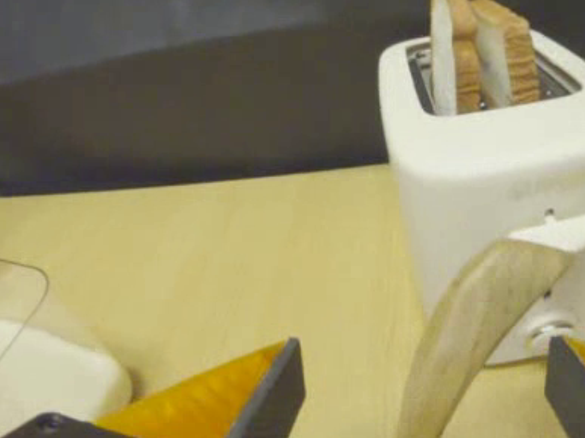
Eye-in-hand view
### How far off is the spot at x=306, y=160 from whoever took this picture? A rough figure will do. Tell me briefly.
Seen from the camera, the spot at x=306, y=160 lies at a depth of 53 cm.

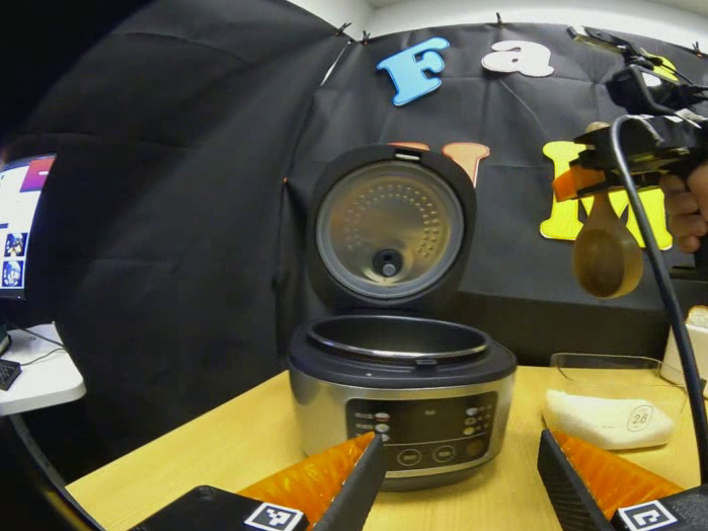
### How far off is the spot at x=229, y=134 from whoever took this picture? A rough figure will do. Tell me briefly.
Seen from the camera, the spot at x=229, y=134 lies at a depth of 80 cm.

